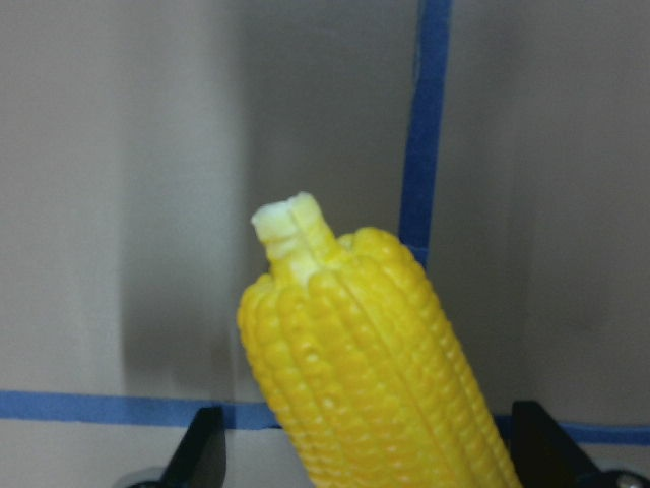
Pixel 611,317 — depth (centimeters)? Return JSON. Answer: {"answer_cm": 16.0}
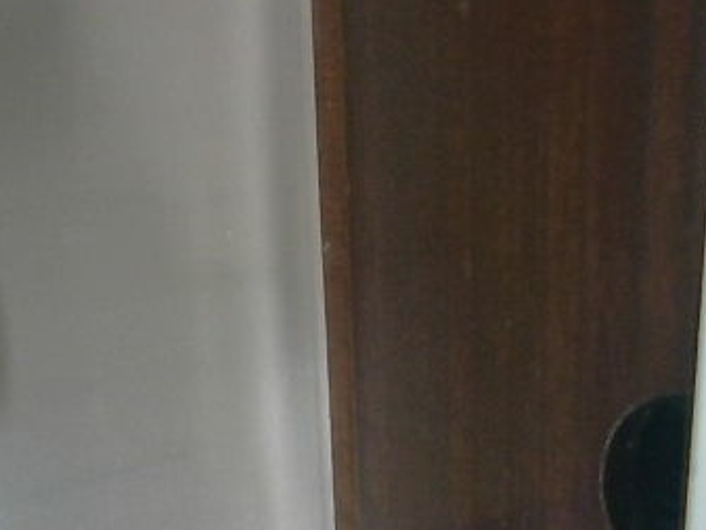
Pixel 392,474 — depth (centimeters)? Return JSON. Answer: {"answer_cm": 22.9}
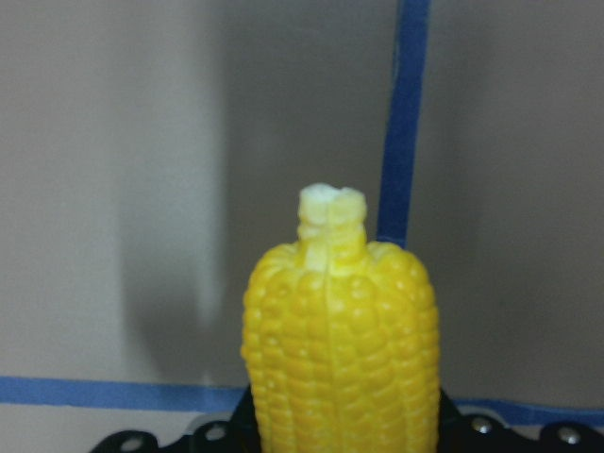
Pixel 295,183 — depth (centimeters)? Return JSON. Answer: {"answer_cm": 14.5}
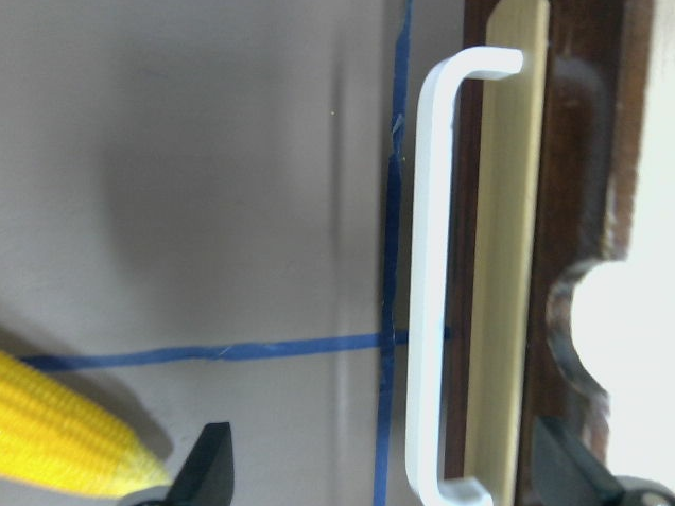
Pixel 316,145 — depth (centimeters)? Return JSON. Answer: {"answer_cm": 30.0}
